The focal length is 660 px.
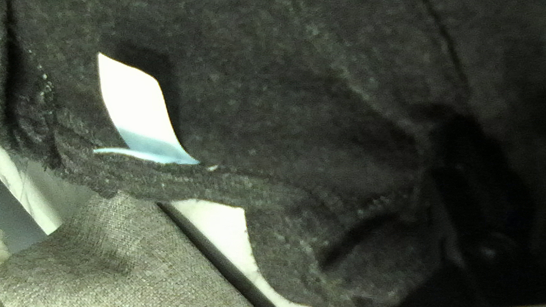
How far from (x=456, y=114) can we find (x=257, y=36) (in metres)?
0.043

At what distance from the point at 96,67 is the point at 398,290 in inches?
3.71

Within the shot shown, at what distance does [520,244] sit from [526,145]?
1.7 cm

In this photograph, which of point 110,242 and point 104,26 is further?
point 110,242

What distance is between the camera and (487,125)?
0.383ft

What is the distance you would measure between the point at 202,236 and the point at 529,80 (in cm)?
30.7

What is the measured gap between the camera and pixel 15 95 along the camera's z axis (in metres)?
0.204

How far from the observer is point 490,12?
0.106 meters

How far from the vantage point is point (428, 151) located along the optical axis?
13.0 centimetres

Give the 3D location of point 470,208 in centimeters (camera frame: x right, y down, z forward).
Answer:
(3.7, 1.1, 12.5)

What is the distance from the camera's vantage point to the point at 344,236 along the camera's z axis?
15.5cm

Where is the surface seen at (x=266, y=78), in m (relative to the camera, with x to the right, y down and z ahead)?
(-0.001, -0.016, 0.141)

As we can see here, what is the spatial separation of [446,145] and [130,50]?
0.257 feet

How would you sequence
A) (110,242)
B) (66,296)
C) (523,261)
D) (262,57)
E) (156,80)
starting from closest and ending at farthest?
(523,261)
(262,57)
(156,80)
(66,296)
(110,242)

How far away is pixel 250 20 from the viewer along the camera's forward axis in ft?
0.444

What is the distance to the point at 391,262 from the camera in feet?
0.486

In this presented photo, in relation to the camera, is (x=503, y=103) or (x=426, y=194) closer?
(x=503, y=103)

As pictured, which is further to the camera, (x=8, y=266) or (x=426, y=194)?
(x=8, y=266)

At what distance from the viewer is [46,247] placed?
0.397 meters

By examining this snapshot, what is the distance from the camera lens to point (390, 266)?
0.487ft

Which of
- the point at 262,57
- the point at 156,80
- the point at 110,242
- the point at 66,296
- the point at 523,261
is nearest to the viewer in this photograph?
the point at 523,261

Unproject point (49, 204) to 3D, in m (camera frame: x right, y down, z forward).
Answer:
(-0.207, 0.047, 0.607)

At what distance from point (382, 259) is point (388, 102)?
43mm
